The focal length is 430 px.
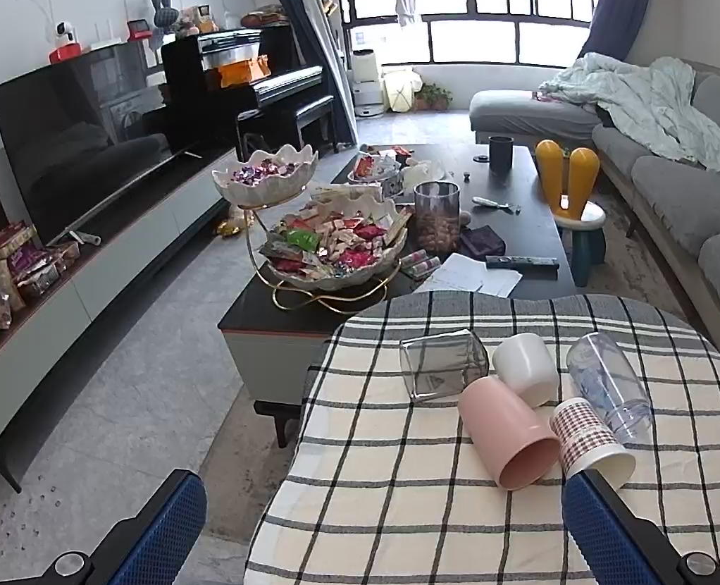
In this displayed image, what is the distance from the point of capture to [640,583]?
0.183ft

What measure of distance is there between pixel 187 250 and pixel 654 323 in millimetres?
2104

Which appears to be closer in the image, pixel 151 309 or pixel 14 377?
pixel 14 377

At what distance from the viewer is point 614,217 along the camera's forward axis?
6.302ft

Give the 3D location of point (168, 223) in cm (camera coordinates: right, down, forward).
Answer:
(-86.9, -33.1, 182.2)

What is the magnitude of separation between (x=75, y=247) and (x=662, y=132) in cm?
259.1

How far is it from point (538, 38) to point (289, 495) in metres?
5.016

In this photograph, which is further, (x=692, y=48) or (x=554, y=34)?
(x=554, y=34)

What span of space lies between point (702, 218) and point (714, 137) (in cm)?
95.2

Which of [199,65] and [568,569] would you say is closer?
[568,569]

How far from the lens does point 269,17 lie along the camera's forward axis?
285.5 cm

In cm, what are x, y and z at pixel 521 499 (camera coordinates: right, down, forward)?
(15.9, 20.0, 36.9)

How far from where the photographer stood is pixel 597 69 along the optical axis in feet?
7.708

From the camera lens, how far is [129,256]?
1593mm

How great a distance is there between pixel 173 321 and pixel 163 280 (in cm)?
38.8

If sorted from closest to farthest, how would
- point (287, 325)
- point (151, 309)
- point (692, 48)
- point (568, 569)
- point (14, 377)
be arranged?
point (568, 569) < point (287, 325) < point (14, 377) < point (151, 309) < point (692, 48)

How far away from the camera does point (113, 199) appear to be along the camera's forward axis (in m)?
1.851

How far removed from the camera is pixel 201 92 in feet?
7.198

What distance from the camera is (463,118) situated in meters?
4.049

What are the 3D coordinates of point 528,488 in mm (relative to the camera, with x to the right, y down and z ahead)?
(169, 194, 378)

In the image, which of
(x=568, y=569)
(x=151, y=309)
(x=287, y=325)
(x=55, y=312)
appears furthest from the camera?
(x=151, y=309)

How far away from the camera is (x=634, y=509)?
330 mm

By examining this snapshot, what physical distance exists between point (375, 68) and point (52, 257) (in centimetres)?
408.0
